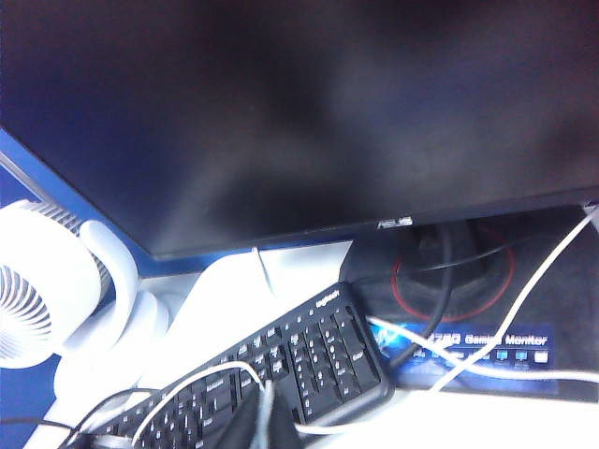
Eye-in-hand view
1. depth from camera for the keyboard at (x=282, y=366)
(in metres)
approximately 0.426m
